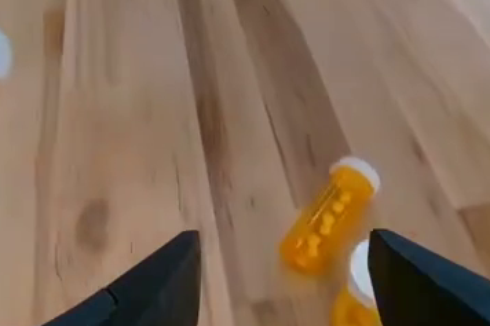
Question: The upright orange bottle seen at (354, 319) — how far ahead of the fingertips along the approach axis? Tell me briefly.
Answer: Around 74 millimetres forward.

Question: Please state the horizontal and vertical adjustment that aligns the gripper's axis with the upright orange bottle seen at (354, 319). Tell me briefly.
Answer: Move 37 millimetres right and 81 millimetres down.

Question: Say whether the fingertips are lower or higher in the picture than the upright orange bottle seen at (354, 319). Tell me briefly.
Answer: The fingertips are higher in the picture.

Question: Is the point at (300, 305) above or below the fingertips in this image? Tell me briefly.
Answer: The point at (300, 305) appears below the fingertips in the image.

